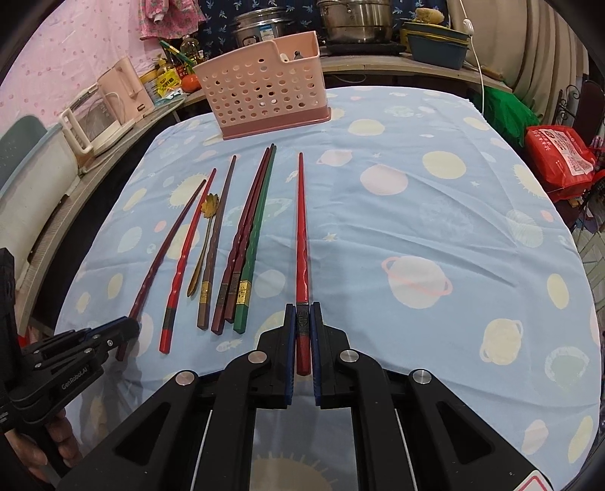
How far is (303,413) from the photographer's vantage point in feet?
0.380

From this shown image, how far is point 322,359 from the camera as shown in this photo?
0.079 m

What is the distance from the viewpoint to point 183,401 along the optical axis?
5.3 centimetres

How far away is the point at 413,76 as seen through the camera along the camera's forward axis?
1.637ft

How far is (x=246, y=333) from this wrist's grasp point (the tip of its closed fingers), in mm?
51

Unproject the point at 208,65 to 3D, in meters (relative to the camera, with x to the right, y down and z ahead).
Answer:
(-0.139, -0.274, 0.236)

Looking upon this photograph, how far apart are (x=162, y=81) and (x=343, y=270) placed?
1.050 metres

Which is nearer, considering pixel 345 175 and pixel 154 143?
pixel 345 175

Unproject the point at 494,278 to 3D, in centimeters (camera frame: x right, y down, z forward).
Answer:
(14.3, 1.9, 13.3)

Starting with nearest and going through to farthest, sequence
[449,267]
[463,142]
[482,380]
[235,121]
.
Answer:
[482,380] → [449,267] → [463,142] → [235,121]

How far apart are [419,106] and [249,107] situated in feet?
0.933

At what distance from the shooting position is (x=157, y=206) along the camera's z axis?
27.8 centimetres

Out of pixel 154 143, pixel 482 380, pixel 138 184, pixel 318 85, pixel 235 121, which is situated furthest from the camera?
pixel 154 143

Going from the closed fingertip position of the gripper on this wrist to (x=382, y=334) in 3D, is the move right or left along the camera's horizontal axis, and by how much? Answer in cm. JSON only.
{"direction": "right", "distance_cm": 4.8}

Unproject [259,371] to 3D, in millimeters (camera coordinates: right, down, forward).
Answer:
(-15, 40, 71)

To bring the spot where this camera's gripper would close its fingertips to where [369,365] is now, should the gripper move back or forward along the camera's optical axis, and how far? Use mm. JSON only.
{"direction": "back", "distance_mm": 58}

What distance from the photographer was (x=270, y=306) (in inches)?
6.37

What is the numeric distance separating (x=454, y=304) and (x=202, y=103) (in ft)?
2.858

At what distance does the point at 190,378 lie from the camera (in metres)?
0.062

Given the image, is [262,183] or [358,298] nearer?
[358,298]

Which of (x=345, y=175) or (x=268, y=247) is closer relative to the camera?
(x=268, y=247)

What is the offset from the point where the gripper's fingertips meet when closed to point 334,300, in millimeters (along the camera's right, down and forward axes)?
(19, -5, 25)

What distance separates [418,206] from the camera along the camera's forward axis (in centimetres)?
18.5

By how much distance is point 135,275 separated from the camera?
0.210 meters

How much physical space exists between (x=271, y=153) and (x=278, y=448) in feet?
0.983

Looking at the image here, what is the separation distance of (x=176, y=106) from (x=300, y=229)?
515mm

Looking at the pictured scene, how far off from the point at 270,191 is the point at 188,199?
4.60 inches
